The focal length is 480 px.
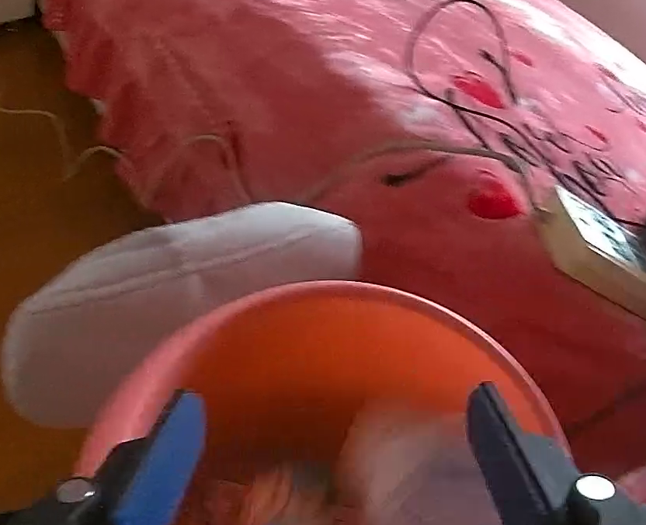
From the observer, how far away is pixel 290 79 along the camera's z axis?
463mm

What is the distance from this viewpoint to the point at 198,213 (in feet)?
1.817

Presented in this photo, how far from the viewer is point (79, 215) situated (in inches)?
28.68

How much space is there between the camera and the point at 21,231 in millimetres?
674

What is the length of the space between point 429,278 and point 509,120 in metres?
0.271

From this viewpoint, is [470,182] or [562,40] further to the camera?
[562,40]

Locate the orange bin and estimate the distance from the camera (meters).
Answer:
(281, 325), 0.216 meters

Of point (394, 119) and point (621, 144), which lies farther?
point (621, 144)

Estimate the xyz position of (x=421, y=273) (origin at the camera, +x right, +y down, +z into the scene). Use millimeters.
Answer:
(78, 9, 371)

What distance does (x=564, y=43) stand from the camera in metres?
0.924

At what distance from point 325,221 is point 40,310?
19.1cm

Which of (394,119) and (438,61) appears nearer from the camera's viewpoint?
(394,119)

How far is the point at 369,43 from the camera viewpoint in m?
0.525

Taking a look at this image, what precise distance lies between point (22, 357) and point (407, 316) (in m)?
0.207

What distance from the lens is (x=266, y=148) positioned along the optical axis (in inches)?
18.11

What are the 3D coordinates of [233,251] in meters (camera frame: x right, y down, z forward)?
(-0.052, -0.007, 0.272)

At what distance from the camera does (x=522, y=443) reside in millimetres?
87

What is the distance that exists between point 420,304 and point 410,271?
0.147m
